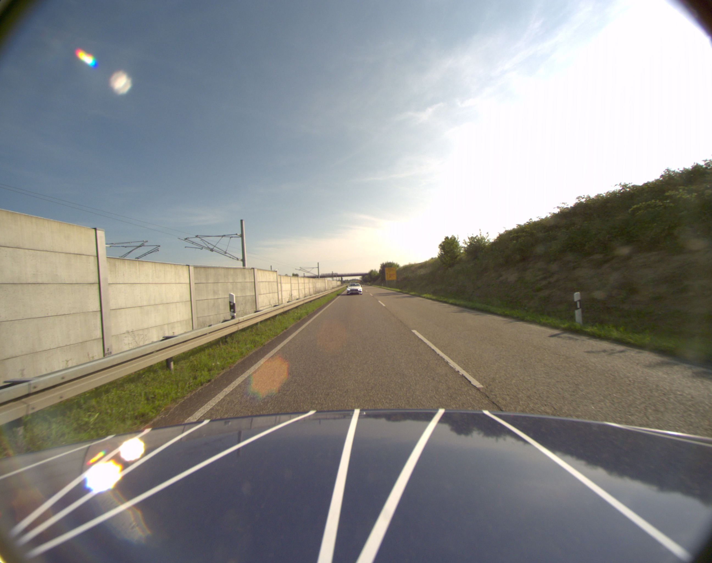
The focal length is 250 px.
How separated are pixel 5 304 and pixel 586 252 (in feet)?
73.8

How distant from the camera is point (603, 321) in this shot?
332 inches

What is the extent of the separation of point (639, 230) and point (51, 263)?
21.7 metres

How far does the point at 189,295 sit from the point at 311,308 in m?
6.83

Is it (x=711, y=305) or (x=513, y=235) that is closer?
(x=711, y=305)

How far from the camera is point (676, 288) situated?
7.53 meters

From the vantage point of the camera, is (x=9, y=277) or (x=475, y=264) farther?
(x=475, y=264)

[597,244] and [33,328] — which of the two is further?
[597,244]

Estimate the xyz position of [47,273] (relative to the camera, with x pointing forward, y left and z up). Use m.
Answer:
(7.69, 9.52, 0.33)

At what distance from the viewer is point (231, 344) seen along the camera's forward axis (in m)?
6.47

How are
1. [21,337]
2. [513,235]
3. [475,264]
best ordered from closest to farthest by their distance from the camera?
[21,337] < [513,235] < [475,264]

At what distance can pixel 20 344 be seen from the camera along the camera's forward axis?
6.98 metres

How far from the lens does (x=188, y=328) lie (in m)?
13.9

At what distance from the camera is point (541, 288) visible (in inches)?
520

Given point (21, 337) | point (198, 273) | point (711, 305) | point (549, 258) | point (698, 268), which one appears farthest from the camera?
point (549, 258)

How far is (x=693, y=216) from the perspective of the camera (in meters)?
8.58

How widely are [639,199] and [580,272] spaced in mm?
5295

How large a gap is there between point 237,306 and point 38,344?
10.1m

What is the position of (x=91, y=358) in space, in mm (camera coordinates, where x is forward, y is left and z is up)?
(8814, 9362, -2592)

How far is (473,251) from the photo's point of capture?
28.0 meters

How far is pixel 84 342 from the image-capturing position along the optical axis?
860 centimetres

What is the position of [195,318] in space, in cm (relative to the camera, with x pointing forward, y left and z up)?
(1445, 935, -196)

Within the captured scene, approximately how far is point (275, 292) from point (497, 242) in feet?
73.1
